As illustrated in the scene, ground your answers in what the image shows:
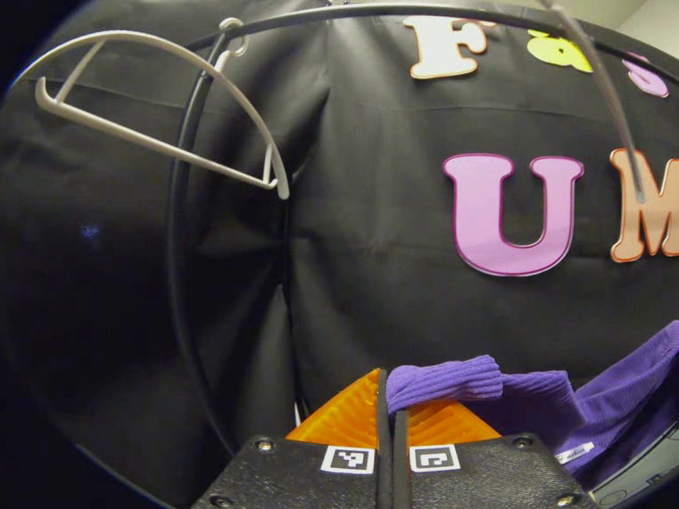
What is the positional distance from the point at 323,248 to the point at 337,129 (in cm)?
29.8

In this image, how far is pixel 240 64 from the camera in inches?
15.18

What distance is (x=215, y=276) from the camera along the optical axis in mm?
439

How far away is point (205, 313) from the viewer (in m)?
0.424

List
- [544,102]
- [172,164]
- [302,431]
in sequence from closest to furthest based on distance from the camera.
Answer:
[302,431]
[172,164]
[544,102]

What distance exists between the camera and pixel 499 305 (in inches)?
20.28

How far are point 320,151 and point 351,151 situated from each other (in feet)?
0.225

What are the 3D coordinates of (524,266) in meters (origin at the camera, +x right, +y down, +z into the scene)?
(0.376, 0.033, 0.498)

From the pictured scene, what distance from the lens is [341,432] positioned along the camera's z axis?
0.084 metres

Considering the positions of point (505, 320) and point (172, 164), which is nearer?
point (172, 164)

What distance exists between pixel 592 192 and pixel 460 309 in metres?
0.419

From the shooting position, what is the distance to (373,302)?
1.911ft

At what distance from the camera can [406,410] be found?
0.098 m

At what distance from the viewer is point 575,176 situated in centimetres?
42.8

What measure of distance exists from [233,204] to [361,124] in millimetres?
343

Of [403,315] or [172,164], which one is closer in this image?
[172,164]

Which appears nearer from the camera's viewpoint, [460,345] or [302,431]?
[302,431]

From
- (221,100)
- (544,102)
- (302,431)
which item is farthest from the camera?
(544,102)

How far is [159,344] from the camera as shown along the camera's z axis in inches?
13.05

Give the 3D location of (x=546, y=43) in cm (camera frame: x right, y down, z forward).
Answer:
(51.9, -65.0, 39.8)

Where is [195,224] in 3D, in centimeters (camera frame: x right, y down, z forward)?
(-21.6, -4.7, 38.6)

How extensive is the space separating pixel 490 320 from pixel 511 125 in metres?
0.484

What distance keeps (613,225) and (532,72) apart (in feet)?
1.521
